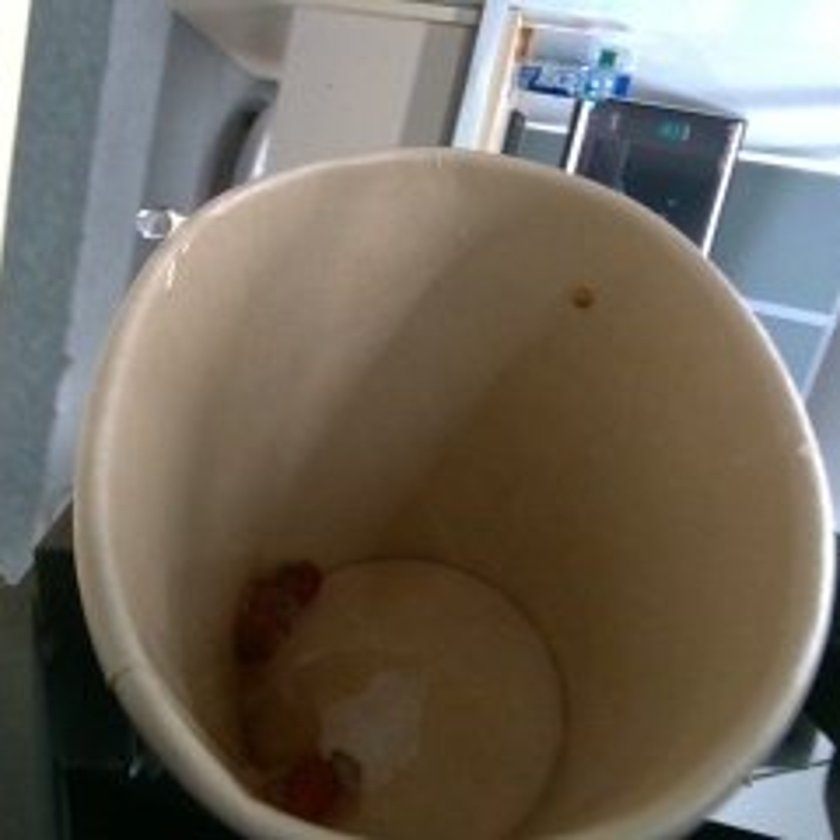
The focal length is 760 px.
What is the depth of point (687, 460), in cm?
9.2
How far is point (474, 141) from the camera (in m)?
1.33
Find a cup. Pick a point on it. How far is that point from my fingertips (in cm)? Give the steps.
Where the fingertips would meet: pixel (404, 464), depth ≈ 11.2 cm
Cup: pixel (442, 372), depth ≈ 13.0 cm
Forward = object depth - fingertip depth = 13.0 - 11.2 = 1.8 cm
Right of the fingertips ≈ 0.8 cm
Down from the fingertips ≈ -1.5 cm
Total distance = √(forward² + right² + down²) = √(1.8² + 0.8² + (-1.5)²) = 2.5 cm
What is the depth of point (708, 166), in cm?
161.6
